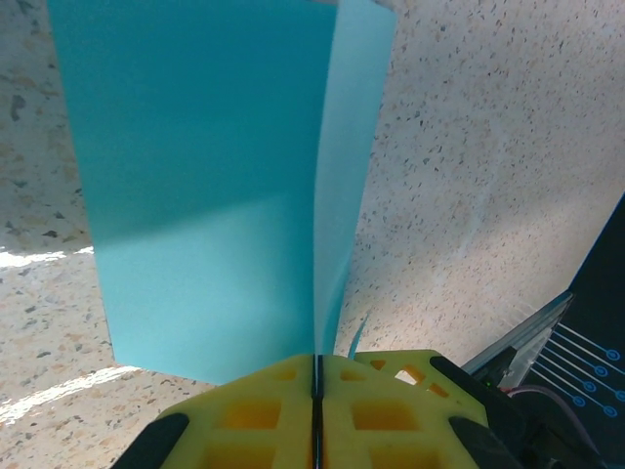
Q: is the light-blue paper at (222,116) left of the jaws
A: Yes
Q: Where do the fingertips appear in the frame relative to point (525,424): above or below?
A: The fingertips appear above point (525,424) in the frame.
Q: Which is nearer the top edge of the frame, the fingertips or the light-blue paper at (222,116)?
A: The light-blue paper at (222,116) is nearer the top of the frame than the fingertips.
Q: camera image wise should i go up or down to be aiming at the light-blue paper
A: Looks like up.
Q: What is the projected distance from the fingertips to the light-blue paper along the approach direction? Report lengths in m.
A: Still 0.028 m.
